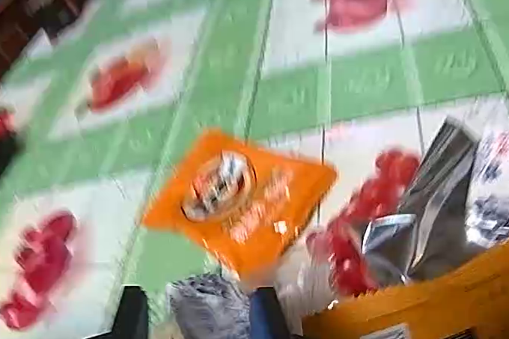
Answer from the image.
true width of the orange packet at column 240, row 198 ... 5.7 centimeters
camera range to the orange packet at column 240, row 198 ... 21.6 centimeters
